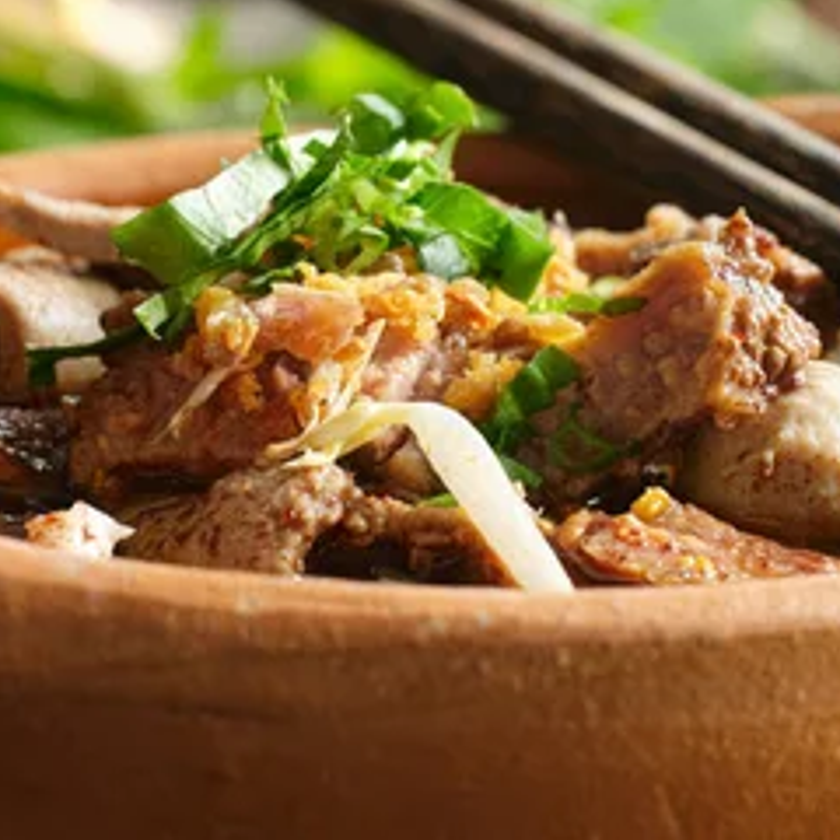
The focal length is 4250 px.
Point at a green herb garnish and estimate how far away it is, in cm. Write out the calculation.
Pixel: (334, 208)
Edges: (117, 243), (537, 215)
Size in pixels = √((537 - 117)² + (243 - 215)²) = 421 px
Physical size ≈ 4.0 cm
Distance = focal length × physical size / size in pixels = 4250 × 4.0 / 421 = 40.4 cm
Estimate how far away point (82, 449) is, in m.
0.395
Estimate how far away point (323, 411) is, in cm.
38.5
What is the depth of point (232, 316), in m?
0.385
